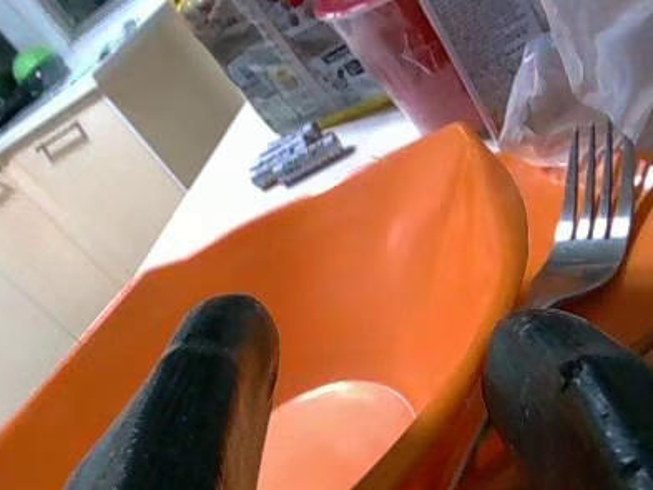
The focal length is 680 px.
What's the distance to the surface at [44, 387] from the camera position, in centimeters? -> around 23.4 cm
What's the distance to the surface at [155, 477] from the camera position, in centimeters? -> around 6.0 cm
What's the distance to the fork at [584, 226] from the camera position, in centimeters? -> around 20.4 cm
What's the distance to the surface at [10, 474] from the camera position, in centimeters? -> around 22.4 cm
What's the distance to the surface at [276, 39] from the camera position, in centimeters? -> around 42.6 cm
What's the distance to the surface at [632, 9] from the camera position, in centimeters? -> around 18.2 cm
